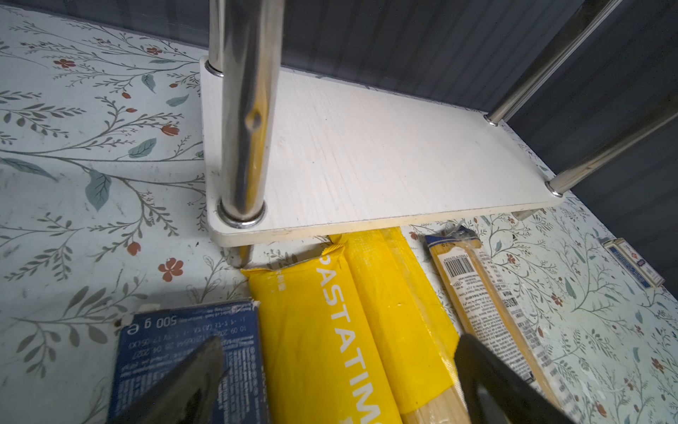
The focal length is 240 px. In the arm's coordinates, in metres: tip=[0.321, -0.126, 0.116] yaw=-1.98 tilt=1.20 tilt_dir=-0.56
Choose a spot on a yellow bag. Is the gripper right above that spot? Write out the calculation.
Yellow bag: pixel (326, 377)
Where the gripper would land: (297, 376)
Gap right in the picture ≈ 0.019 m
Gap up in the picture ≈ -0.001 m
Picture right, in the arm's axes = (cos(yaw), sin(yaw)) = (cos(-1.98), sin(-1.98)) = (-0.398, -0.917)
Picture up, in the arm's axes = (-sin(yaw), cos(yaw)) = (0.917, -0.398)
Move = gap right × picture right + gap up × picture up = 0.019 × (-0.398, -0.917) + (-0.001) × (0.917, -0.398) = (-0.008, -0.017) m
Goal = tip + move = (0.321, -0.126) + (-0.008, -0.017) = (0.313, -0.143) m
Distance to move = √((-0.008)² + (-0.017)²) = 0.019 m
Lined up (within 0.02 m)? 0.019 < 0.02, so yes
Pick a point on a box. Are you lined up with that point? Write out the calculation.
Box: pixel (163, 334)
Where the gripper would land: (297, 376)
Gap right in the picture ≈ -0.079 m
Gap up in the picture ≈ 0.014 m
Picture right, in the arm's axes = (cos(yaw), sin(yaw)) = (cos(-1.98), sin(-1.98)) = (-0.398, -0.917)
Picture up, in the arm's axes = (-sin(yaw), cos(yaw)) = (0.917, -0.398)
Move = gap right × picture right + gap up × picture up = -0.079 × (-0.398, -0.917) + 0.014 × (0.917, -0.398) = (0.044, 0.067) m
Goal = tip + move = (0.321, -0.126) + (0.044, 0.067) = (0.365, -0.059) m
Distance to move = √(0.044² + 0.067²) = 0.080 m
Lined up (within 0.02 m)? 0.080 ≥ 0.02, so no
